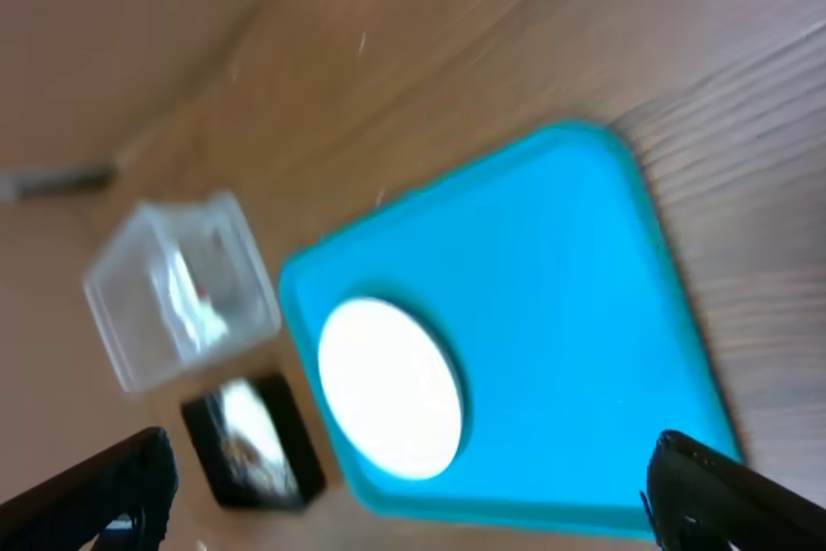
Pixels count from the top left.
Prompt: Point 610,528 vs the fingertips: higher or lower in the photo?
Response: lower

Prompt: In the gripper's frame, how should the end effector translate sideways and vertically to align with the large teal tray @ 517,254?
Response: 81 mm right, 76 mm down

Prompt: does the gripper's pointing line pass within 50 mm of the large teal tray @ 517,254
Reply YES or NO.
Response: NO

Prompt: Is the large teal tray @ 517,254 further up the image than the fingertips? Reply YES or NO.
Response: YES

